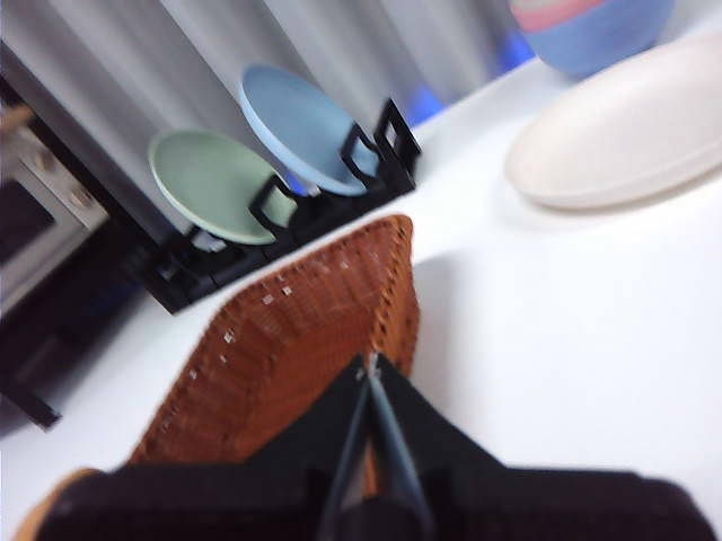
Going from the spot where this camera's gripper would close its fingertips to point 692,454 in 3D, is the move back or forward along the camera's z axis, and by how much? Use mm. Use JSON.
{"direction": "forward", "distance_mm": 78}

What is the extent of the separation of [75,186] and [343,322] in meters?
0.670

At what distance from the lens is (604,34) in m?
0.476

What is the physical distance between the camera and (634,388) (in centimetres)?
23.8

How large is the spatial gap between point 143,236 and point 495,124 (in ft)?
2.166

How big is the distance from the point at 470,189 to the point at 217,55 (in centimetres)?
47.6

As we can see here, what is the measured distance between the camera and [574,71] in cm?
52.7

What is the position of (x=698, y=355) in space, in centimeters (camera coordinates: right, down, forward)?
(15.0, 4.0, 23.3)

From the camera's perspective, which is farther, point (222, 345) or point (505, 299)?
point (222, 345)

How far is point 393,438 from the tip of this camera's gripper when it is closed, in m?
0.032

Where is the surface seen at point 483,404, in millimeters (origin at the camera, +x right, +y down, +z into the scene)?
(63, 75, 282)

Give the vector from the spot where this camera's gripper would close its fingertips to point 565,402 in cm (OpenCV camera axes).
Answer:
(9.6, 3.7, 13.0)

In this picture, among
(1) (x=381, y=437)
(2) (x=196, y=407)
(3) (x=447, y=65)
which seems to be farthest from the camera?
(3) (x=447, y=65)

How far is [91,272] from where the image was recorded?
81.4cm

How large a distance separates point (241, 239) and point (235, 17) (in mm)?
352

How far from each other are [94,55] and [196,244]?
13.04 inches

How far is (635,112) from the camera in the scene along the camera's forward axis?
42.6cm

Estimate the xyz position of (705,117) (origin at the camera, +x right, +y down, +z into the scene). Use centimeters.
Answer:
(24.0, -10.8, 36.5)

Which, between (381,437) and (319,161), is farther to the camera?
(319,161)

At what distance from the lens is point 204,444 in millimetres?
358

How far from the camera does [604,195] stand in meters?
0.331

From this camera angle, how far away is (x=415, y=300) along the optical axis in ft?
1.195

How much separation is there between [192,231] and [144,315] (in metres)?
0.195

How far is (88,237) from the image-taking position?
855 millimetres

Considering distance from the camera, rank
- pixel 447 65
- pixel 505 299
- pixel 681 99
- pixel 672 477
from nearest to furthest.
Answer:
1. pixel 672 477
2. pixel 505 299
3. pixel 681 99
4. pixel 447 65

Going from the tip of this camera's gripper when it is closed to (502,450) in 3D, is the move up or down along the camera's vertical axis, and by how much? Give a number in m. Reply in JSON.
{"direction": "down", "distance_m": 0.060}
